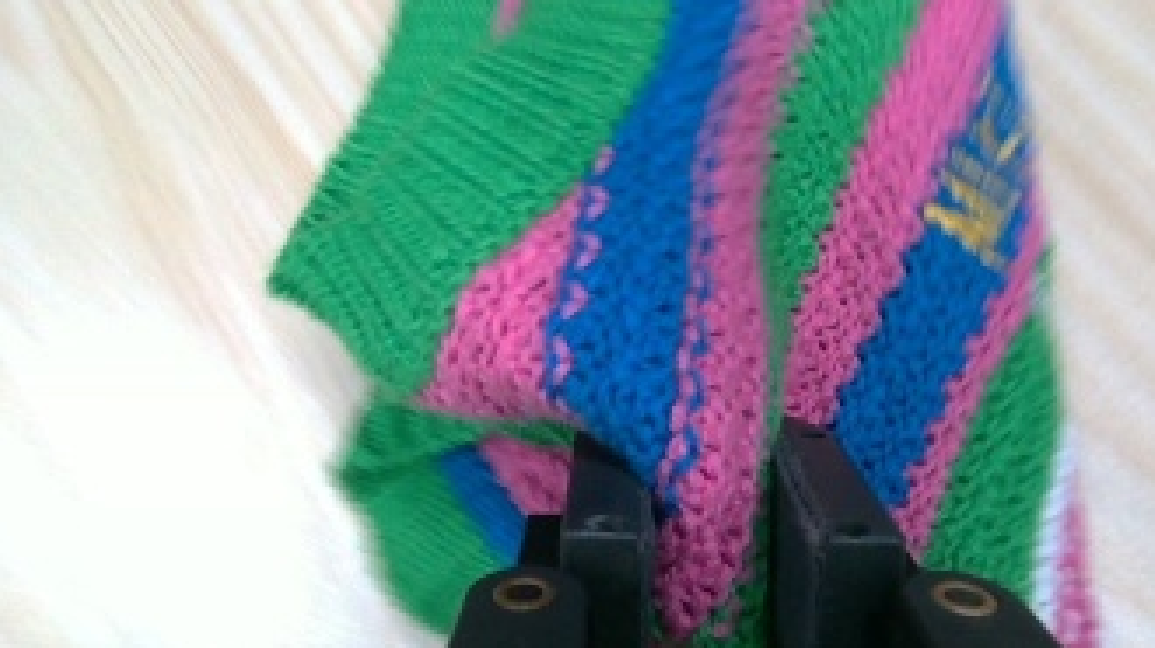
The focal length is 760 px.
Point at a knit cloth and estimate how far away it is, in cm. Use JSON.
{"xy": [670, 229], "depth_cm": 8.8}
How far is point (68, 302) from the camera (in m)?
0.149
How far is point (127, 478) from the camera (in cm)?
14.2
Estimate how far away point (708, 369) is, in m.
0.085
